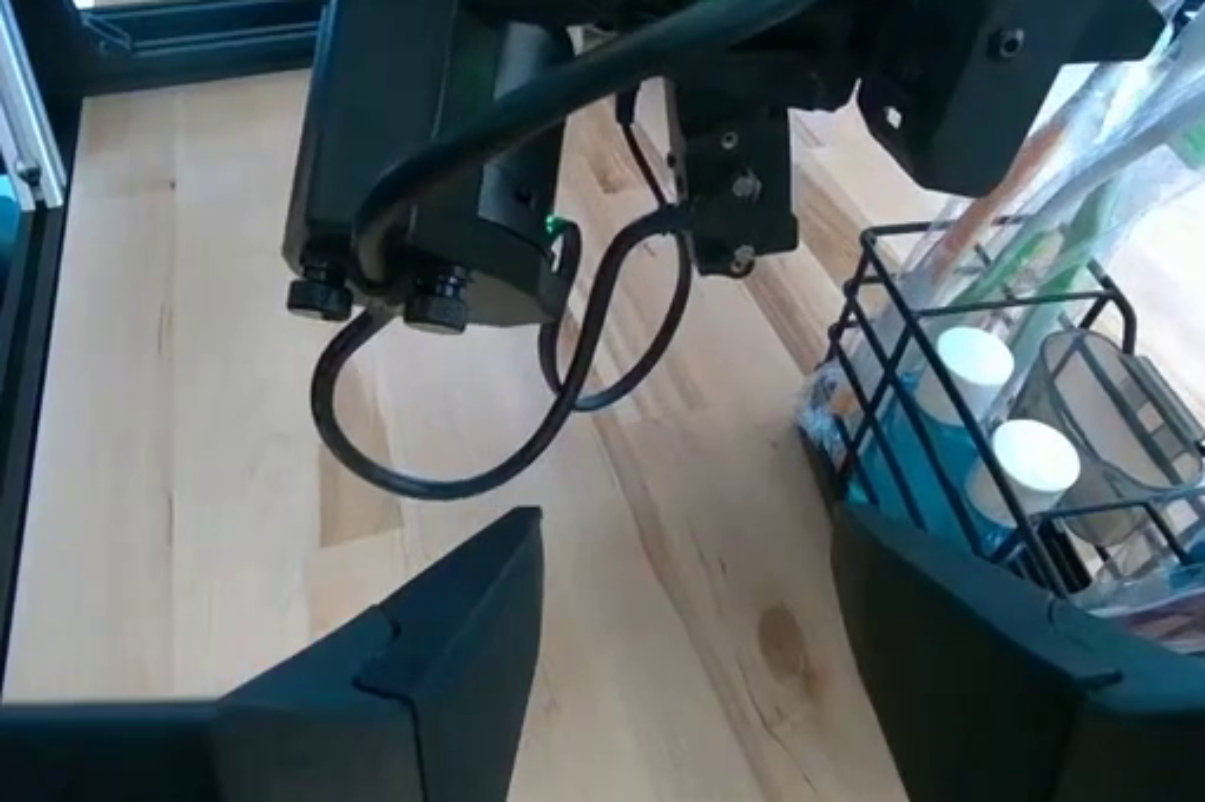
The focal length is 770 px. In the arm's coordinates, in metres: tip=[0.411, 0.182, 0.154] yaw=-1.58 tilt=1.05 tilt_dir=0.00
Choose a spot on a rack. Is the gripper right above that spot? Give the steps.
Rack: pixel (1041, 555)
Where the gripper would land: (672, 795)
Error right in the image: about 0.089 m
Error up in the image: about 0.034 m
Image right, in the arm's axes = (cos(yaw), sin(yaw)) = (cos(-1.58), sin(-1.58)) = (-0.009, -1.000)
Image up, in the arm's axes = (-sin(yaw), cos(yaw)) = (1.000, -0.009)
Move = error right * image right + error up * image up = 0.089 * (-0.009, -1.000) + 0.034 * (1.000, -0.009) = (0.033, -0.089) m
New position = tip + move = (0.411, 0.182) + (0.033, -0.089) = (0.444, 0.093) m
Length of the move = sqrt(0.033^2 + (-0.089)^2) = 0.095 m
Lined up (within 0.02 m)? 0.095 >= 0.02, so no
